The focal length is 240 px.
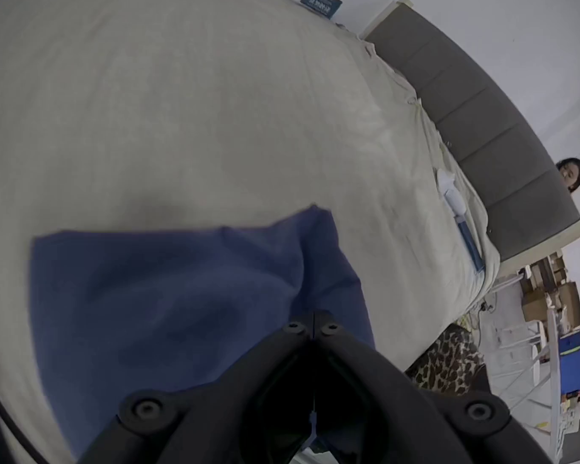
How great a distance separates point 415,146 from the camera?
0.497 m

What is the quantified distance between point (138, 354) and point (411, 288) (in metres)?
0.322

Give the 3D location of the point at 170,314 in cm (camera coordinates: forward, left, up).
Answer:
(14.1, 7.8, -5.5)

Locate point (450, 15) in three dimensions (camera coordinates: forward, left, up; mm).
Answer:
(761, -887, 1220)

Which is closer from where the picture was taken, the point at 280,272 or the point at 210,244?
the point at 210,244

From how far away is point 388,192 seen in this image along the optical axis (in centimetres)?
35.6

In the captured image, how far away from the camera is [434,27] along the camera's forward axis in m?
0.579

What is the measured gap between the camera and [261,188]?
9.12 inches

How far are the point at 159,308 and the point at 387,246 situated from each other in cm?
27.4

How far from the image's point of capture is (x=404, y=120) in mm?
532

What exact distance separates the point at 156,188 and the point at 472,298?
0.591m

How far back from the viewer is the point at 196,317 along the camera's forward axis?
0.151 meters

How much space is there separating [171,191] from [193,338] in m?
0.113

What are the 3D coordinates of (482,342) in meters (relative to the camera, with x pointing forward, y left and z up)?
(1.429, -1.541, -0.978)

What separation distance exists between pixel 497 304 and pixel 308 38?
2.812m

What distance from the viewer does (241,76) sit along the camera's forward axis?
0.910 feet

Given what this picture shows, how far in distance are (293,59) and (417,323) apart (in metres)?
0.492

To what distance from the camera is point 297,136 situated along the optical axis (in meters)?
0.291

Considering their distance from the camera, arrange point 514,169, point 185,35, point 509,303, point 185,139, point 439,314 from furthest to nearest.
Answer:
point 509,303 → point 514,169 → point 439,314 → point 185,35 → point 185,139

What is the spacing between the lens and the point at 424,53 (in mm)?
628

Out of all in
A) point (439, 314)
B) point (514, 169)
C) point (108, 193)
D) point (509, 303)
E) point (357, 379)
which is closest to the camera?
point (357, 379)

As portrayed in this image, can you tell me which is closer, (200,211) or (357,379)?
(357,379)

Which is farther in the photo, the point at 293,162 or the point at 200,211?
the point at 293,162
